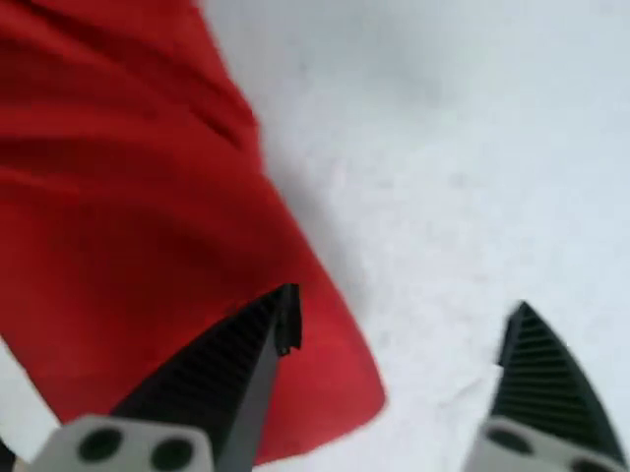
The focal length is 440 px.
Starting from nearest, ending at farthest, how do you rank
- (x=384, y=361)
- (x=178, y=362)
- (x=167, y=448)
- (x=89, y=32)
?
1. (x=167, y=448)
2. (x=178, y=362)
3. (x=89, y=32)
4. (x=384, y=361)

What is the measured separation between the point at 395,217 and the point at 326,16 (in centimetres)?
8.1

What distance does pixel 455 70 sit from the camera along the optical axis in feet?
0.546

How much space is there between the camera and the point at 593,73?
0.169 metres

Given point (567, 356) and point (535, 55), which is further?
point (535, 55)

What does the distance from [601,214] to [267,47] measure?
15.0 centimetres

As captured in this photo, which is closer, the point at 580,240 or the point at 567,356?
the point at 567,356

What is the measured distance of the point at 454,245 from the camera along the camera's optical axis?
188mm

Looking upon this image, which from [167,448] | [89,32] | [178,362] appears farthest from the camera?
[89,32]

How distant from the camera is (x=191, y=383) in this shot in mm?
92

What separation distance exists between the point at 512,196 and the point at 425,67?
63 millimetres

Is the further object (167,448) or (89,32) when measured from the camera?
(89,32)

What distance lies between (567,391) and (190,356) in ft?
0.261

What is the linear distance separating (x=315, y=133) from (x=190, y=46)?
0.178ft

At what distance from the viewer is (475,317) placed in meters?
0.195

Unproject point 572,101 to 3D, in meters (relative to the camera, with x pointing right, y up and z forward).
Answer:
(0.095, 0.052, 0.171)

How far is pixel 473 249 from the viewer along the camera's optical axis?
0.188 m

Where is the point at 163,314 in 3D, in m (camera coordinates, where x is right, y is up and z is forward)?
(-0.065, -0.031, 0.178)

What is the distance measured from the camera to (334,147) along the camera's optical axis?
173 millimetres

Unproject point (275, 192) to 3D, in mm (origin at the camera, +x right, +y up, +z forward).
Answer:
(-20, 18, 176)

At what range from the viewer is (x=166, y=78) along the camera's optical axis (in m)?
0.165

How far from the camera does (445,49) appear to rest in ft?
0.540

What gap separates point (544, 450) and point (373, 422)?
5.76 inches
